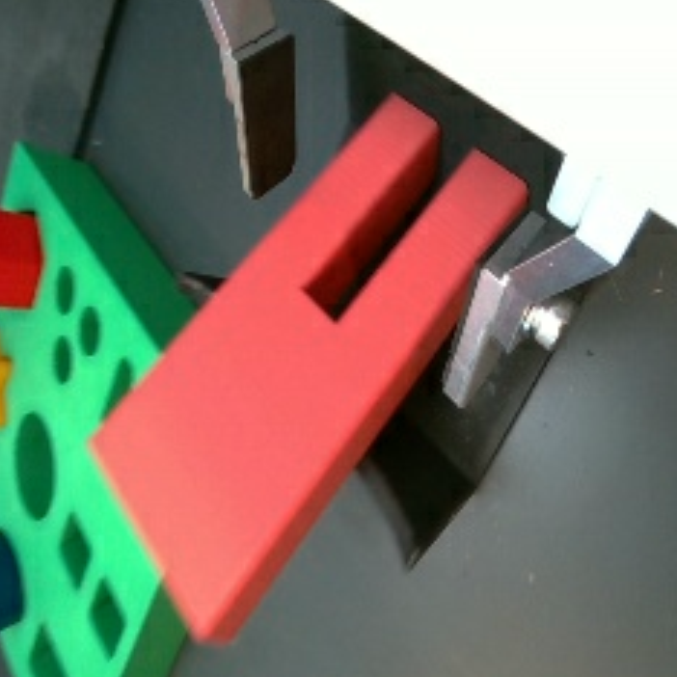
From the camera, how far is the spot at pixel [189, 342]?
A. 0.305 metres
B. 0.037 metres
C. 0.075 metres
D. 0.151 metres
D.

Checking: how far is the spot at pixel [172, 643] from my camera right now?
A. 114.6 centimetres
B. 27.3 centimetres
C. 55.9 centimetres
B.

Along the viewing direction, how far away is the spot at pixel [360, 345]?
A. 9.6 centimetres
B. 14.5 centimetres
B.

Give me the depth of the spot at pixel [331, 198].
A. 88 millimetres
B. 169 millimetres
B.

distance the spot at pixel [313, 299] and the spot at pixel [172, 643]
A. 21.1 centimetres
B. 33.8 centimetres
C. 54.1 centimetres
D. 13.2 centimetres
A.

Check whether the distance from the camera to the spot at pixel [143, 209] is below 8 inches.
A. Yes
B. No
B.

